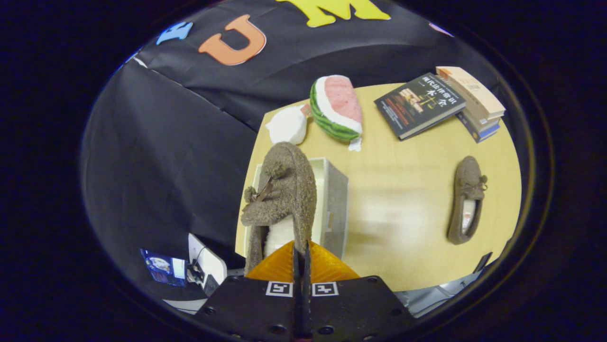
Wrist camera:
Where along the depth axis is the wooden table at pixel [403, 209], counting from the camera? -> about 0.315m
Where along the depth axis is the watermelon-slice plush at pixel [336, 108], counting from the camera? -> about 0.381m
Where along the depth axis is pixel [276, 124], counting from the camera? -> about 0.512m
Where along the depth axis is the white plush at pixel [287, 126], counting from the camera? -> about 0.492m
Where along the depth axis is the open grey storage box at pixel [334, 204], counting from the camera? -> about 0.297m
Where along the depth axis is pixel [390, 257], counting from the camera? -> about 0.283m
